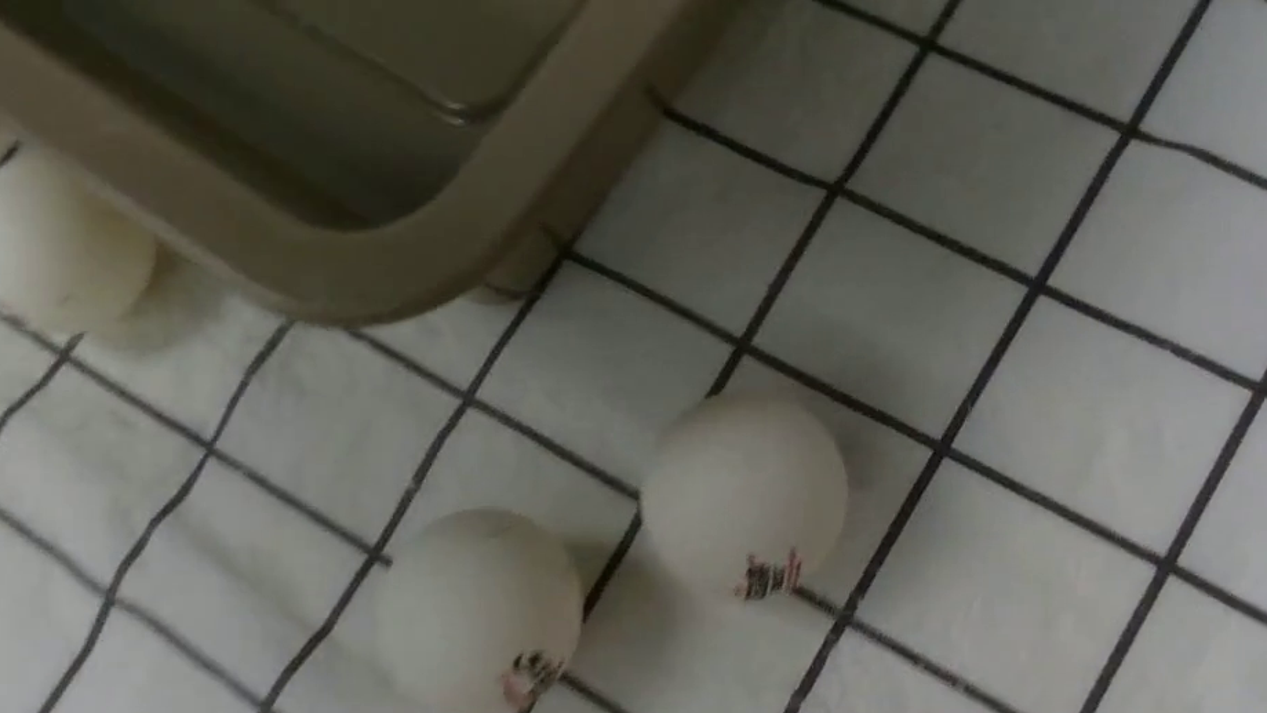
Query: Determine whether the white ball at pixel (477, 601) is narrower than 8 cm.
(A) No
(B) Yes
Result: B
